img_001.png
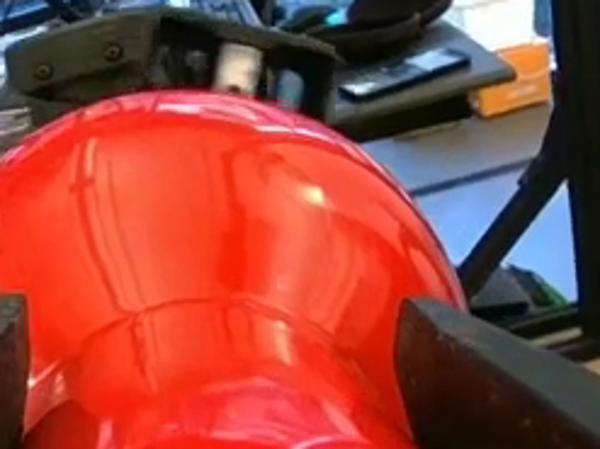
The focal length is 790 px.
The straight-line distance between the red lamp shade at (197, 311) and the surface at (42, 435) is three centimetres.
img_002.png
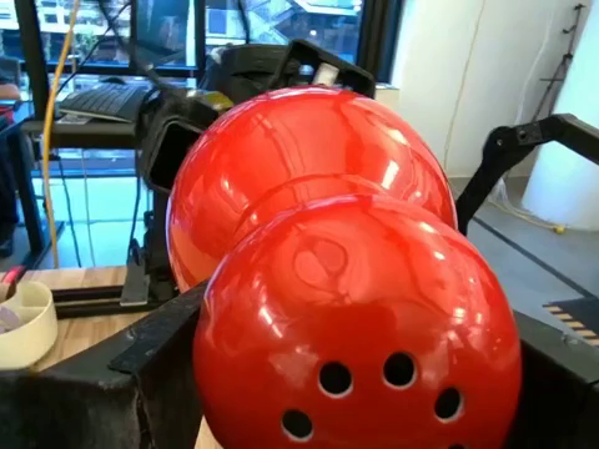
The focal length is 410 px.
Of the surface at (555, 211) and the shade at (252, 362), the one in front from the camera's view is the shade at (252, 362).
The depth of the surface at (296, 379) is six centimetres.
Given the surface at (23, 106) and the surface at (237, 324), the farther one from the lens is the surface at (23, 106).
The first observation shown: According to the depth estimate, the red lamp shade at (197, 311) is eleven centimetres from the camera.
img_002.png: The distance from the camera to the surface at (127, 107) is one hundred five centimetres.
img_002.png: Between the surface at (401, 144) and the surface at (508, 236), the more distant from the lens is the surface at (508, 236).
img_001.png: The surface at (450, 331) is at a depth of ten centimetres.
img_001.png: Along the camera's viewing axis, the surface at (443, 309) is eleven centimetres out.
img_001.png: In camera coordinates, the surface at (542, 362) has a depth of nine centimetres.
